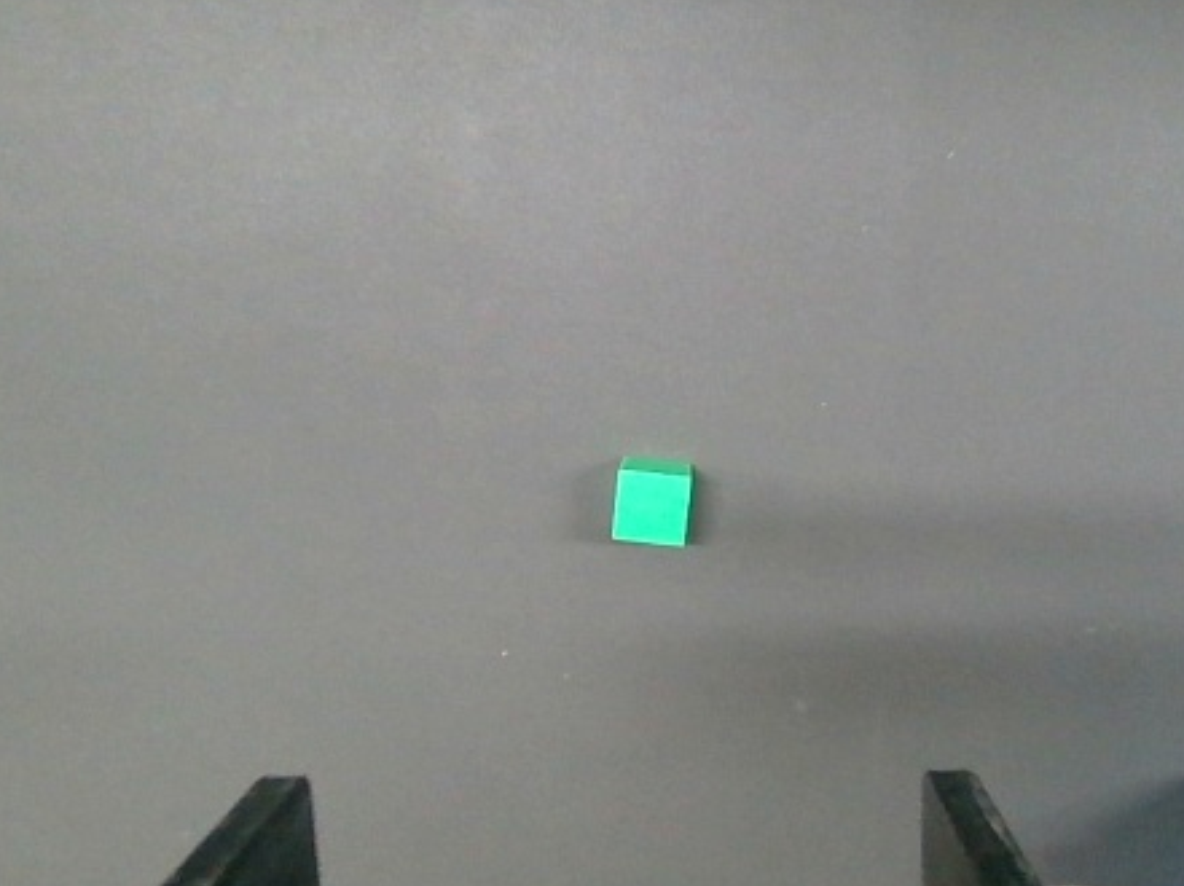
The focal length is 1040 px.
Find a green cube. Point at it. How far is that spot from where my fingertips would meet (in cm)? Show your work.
Where the fingertips would meet: at (622, 842), depth ≈ 16.4 cm
Green cube: at (653, 492), depth ≈ 50.0 cm
Forward = object depth − fingertip depth = 50.0 − 16.4 = 33.6 cm
Right of the fingertips ≈ -0.6 cm
Down from the fingertips ≈ -4.1 cm
Distance = √(forward² + right² + down²) = √(33.6² + (-0.6)² + (-4.1)²) = 33.9 cm
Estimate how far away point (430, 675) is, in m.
0.548
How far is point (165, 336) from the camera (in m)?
0.519
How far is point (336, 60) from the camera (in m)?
0.498
